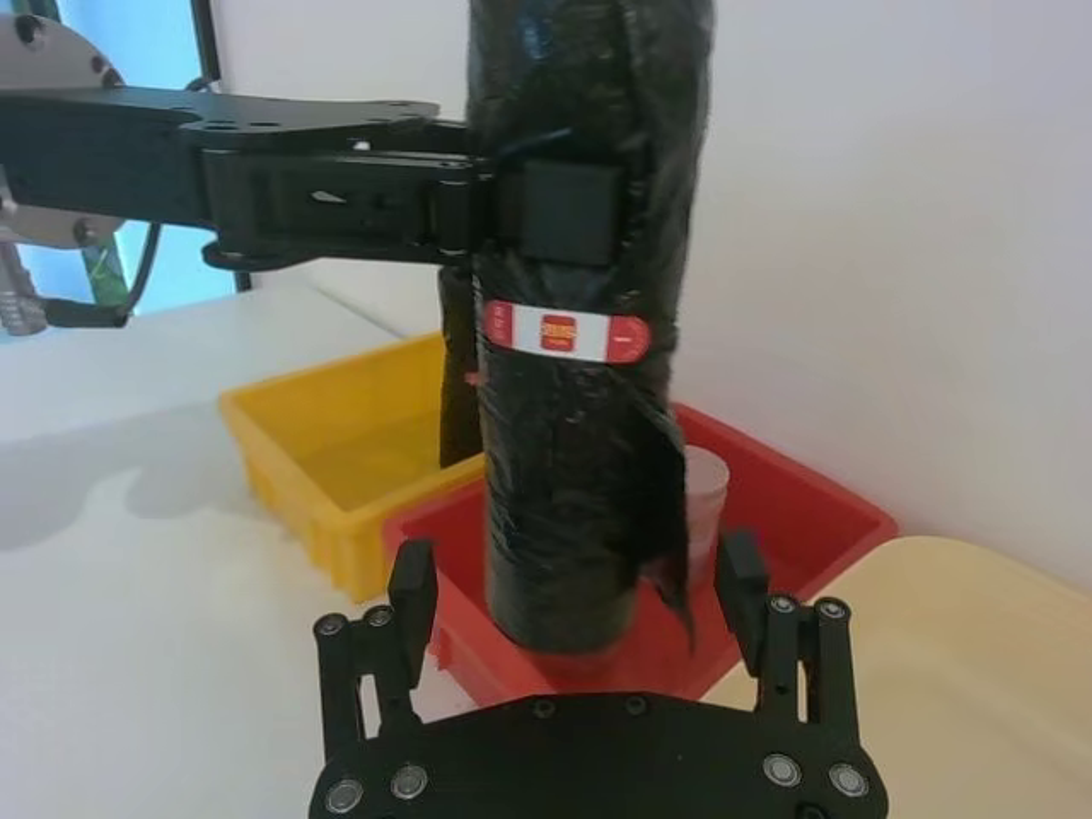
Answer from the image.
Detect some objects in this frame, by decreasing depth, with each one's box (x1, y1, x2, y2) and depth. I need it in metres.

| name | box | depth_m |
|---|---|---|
| yellow plastic bin | [220, 334, 483, 602] | 0.523 |
| red plastic bin | [384, 404, 897, 706] | 0.418 |
| clear plastic cup | [684, 445, 730, 585] | 0.390 |
| beige plastic tray | [824, 537, 1092, 819] | 0.368 |

